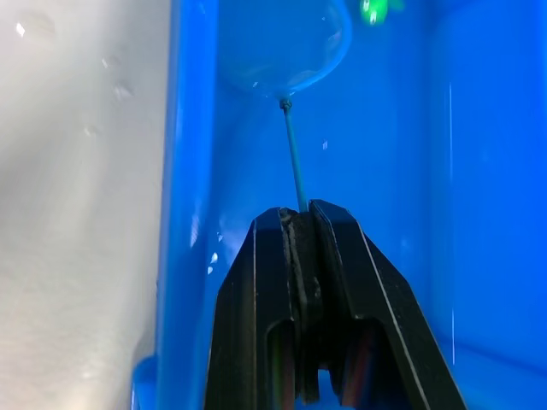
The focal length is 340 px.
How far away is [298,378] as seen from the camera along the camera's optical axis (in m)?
0.063

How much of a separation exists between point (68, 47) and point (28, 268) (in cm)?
9.2

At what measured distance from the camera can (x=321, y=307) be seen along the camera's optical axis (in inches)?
2.44

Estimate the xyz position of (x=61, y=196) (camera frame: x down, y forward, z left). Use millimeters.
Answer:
(-2, 132, 85)

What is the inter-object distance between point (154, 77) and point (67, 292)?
97 mm

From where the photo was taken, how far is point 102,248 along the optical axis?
0.447 feet

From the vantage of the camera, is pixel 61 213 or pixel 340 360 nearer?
pixel 340 360

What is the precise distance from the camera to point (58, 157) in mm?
133

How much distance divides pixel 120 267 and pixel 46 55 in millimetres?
93

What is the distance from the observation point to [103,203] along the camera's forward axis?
13.8 cm

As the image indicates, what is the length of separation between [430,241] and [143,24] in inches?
7.36

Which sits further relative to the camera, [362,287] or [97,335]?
[97,335]

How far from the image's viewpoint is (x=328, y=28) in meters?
0.152

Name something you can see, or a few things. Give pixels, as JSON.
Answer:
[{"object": "net", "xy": [287, 51]}, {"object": "green fish", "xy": [373, 9]}]

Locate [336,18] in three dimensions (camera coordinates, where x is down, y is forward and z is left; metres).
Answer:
(-0.085, 0.153, -0.029)

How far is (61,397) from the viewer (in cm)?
12.5

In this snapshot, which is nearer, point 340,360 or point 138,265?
point 340,360

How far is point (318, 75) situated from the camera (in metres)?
0.149
